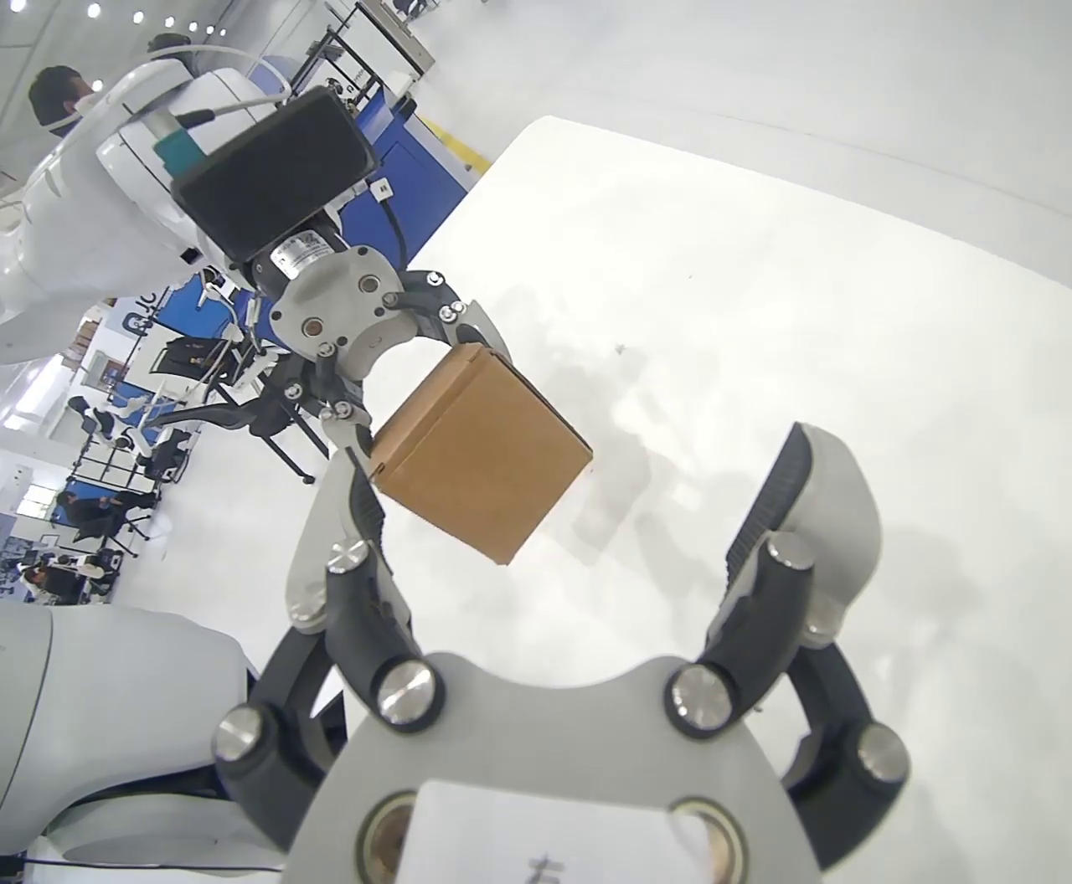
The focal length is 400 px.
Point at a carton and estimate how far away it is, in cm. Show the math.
Position in the image: (477, 456)
Opposite edges: (425, 520), (533, 385)
Span in pixels = sqrt((533 - 425)^2 + (520 - 385)^2) = 173 px
True span ≈ 8.2 cm
Depth = focal length * true span / span in pixels = 400 * 8.2 / 173 = 19.0 cm
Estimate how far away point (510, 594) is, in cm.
30.7
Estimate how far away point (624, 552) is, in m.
0.267
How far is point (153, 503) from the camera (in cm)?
410.4
